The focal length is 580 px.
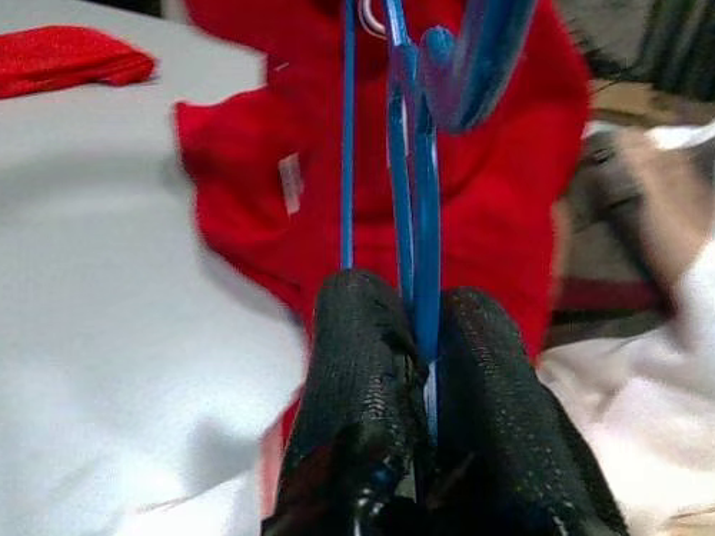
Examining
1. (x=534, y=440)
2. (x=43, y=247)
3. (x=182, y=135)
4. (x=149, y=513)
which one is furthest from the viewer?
(x=182, y=135)

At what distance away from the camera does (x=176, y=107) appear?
552 mm

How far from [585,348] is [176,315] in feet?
0.668

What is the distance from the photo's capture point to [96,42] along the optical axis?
68.7 cm

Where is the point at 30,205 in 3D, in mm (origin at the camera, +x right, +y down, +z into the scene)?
(-217, -42, 388)

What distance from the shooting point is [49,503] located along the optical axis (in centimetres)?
21.3

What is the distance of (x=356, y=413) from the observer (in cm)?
6.1

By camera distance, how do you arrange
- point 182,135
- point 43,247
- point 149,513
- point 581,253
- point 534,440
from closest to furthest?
point 534,440 < point 149,513 < point 581,253 < point 43,247 < point 182,135

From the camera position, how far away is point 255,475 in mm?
209

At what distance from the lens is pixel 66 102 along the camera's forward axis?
566 millimetres

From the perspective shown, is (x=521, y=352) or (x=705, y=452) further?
(x=705, y=452)

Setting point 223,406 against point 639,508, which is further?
point 223,406

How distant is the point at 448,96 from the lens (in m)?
0.062

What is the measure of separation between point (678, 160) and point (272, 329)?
0.213 meters

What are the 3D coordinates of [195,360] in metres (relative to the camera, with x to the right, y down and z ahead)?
(-0.078, 0.045, 0.281)

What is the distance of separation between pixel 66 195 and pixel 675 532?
1.310 ft

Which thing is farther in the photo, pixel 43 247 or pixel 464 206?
pixel 43 247

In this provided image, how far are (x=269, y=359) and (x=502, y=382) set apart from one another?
231mm

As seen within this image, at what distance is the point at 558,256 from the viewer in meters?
0.260

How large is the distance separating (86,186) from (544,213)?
32.5 centimetres

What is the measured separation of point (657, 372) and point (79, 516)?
0.228 meters

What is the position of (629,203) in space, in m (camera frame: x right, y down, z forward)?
(0.116, -0.027, 0.242)

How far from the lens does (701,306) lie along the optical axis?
22.4cm
